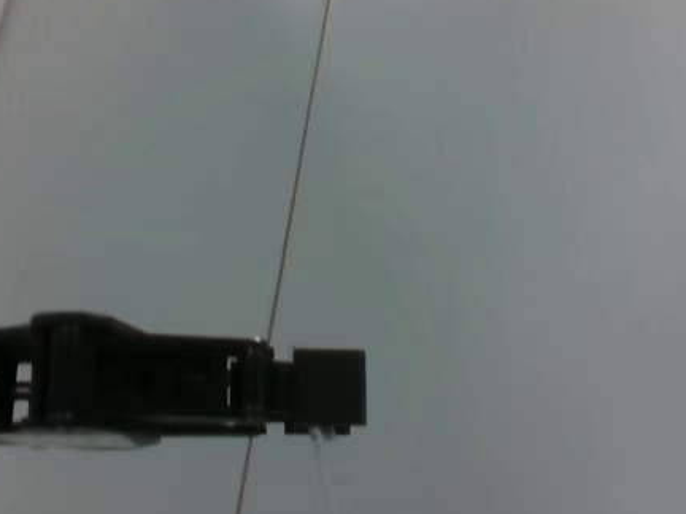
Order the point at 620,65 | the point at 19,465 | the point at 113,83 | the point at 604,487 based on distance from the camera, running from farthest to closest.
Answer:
the point at 113,83 > the point at 19,465 > the point at 620,65 > the point at 604,487

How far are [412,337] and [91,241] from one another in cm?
30.9

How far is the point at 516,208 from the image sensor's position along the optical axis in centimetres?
60.1

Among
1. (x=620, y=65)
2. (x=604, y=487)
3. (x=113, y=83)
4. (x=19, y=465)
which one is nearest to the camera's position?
(x=604, y=487)

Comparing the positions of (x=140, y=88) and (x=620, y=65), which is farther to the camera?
(x=140, y=88)

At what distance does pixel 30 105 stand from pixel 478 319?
19.89 inches

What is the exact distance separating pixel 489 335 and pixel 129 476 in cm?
27.7

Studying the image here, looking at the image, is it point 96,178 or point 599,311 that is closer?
point 599,311

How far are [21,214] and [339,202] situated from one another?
0.323 metres

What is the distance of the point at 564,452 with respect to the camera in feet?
1.756

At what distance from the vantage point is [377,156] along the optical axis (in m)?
0.668

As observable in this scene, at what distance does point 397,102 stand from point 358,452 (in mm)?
246

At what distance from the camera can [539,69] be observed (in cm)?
63.0

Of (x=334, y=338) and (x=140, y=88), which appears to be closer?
(x=334, y=338)

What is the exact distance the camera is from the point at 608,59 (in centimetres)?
60.8

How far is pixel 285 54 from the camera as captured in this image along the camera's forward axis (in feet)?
2.448

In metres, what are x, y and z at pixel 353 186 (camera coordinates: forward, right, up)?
(0.669, 0.007, 0.049)

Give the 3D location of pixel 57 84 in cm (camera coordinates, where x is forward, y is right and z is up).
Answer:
(87.1, -26.2, 15.9)

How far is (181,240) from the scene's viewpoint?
2.393 feet

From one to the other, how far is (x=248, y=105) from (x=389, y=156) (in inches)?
5.64

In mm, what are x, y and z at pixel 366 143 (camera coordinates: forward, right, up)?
(677, 16, 80)

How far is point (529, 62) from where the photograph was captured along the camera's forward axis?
63.5cm

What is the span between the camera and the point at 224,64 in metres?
0.775
